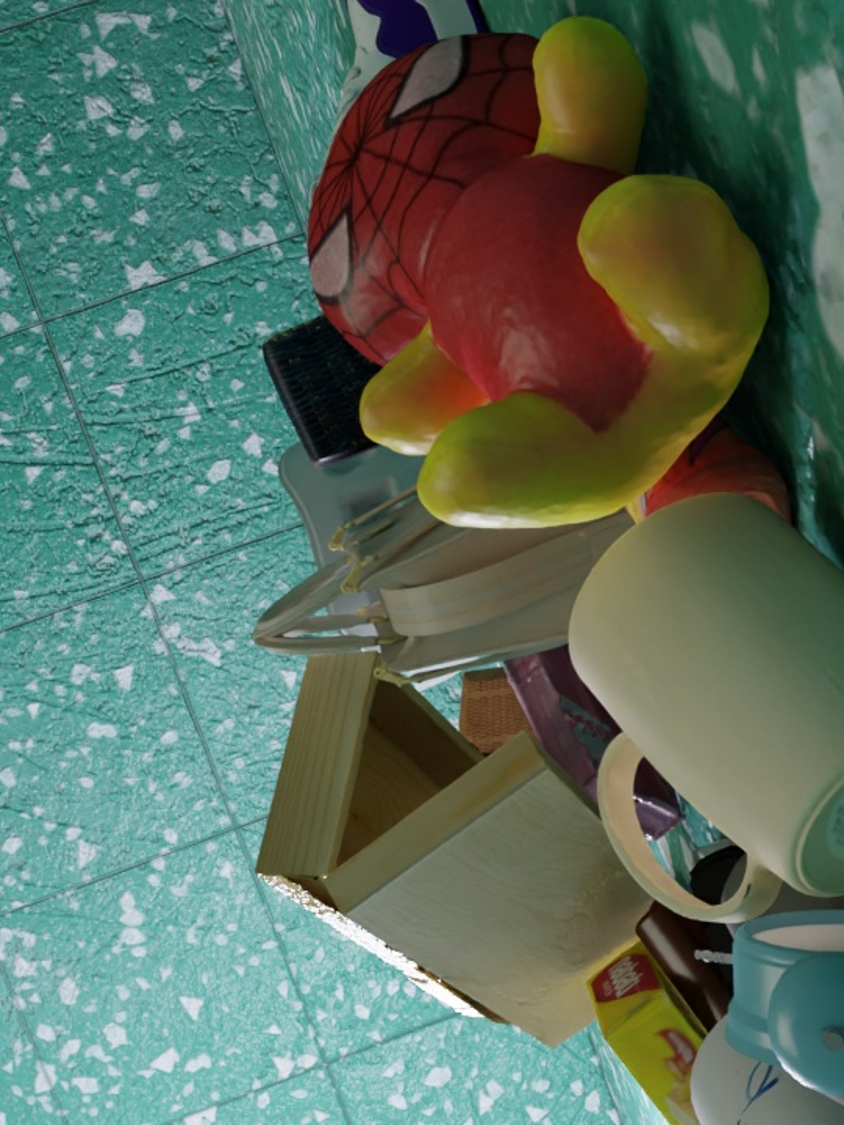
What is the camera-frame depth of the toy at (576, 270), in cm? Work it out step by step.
Opposite edges: (573, 15), (573, 525)
Actual size across the line of sight ≈ 17.0 cm
Size in pixels = 525 - 15 = 510 px
Focal length ≈ 1430 px
Depth = focal length · actual size / size in pixels = 1430 · 17.0 / 510 = 47.7 cm
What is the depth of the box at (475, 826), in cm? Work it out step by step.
Opposite edges: (282, 756), (636, 942)
Actual size across the line of sight ≈ 21.7 cm
Size in pixels = √((636 - 282)² + (942 - 756)²) = 400 px
Depth = focal length · actual size / size in pixels = 1430 · 21.7 / 400 = 77.6 cm
